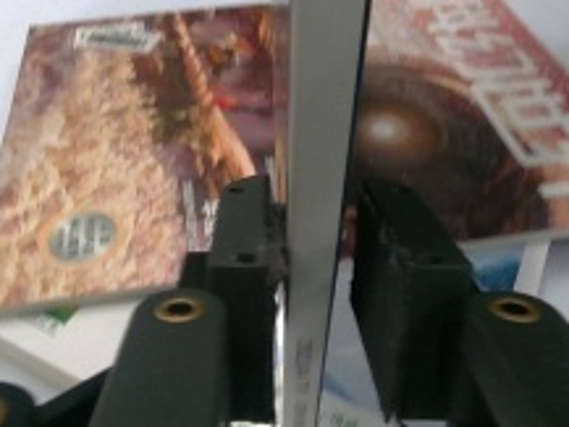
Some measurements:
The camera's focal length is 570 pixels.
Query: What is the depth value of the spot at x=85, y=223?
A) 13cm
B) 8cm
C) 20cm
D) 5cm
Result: C
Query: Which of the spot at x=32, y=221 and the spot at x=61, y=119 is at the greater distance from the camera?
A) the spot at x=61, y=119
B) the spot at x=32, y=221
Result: A
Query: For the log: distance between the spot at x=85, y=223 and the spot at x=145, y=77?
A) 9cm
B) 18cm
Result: A
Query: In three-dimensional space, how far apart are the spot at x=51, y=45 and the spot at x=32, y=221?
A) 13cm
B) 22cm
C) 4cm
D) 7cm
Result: A
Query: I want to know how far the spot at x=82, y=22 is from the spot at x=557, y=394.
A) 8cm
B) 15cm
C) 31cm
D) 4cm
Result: C
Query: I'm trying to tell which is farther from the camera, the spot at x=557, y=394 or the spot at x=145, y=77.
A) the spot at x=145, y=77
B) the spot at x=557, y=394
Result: A
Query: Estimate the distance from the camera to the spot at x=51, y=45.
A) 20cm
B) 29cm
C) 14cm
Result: B
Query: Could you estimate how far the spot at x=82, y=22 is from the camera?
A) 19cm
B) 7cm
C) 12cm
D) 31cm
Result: D
